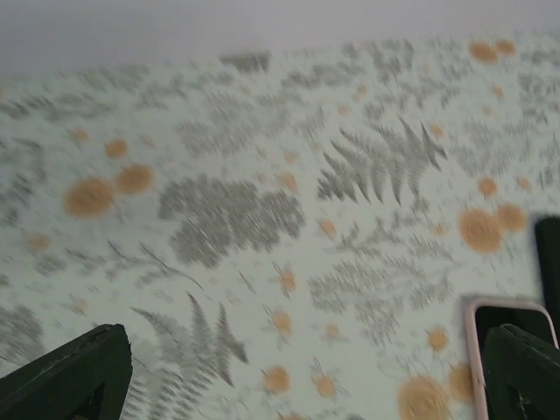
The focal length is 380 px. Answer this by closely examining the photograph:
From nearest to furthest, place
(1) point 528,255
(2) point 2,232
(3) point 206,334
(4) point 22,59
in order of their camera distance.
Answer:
(3) point 206,334, (2) point 2,232, (1) point 528,255, (4) point 22,59

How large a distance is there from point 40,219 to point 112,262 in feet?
0.244

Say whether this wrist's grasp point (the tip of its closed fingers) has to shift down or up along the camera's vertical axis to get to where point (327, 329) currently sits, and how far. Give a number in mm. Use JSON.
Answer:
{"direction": "down", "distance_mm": 63}

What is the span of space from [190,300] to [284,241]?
93mm

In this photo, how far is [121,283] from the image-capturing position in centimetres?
30.9

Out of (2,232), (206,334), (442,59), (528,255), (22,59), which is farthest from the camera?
(442,59)

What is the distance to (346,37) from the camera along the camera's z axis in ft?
1.468

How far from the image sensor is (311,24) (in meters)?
0.421

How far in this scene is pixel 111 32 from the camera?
374mm

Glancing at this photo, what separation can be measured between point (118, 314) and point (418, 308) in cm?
24.5

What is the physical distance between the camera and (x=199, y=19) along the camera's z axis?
1.261 ft

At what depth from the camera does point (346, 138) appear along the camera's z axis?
1.296 feet

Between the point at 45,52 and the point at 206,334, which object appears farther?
the point at 45,52

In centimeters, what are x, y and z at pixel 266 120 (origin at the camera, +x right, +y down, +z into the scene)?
(-1.3, -9.3, 39.5)

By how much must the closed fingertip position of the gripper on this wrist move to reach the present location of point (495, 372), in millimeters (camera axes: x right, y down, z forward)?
(44, 4, -9)

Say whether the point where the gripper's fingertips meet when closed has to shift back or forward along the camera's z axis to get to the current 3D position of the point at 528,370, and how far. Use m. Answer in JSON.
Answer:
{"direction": "back", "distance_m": 0.022}

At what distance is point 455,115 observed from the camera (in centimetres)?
42.5

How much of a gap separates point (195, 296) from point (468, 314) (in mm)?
231

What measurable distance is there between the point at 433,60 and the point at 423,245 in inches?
10.03

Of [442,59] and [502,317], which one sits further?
[442,59]

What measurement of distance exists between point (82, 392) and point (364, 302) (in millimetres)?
268

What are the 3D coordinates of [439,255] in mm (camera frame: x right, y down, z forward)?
(149, 43, 344)

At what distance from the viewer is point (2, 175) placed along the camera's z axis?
1.120ft

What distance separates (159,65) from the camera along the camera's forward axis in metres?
0.415

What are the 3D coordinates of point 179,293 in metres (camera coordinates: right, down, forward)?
(-0.080, 0.067, 0.309)

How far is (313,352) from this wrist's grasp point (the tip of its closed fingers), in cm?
21.8
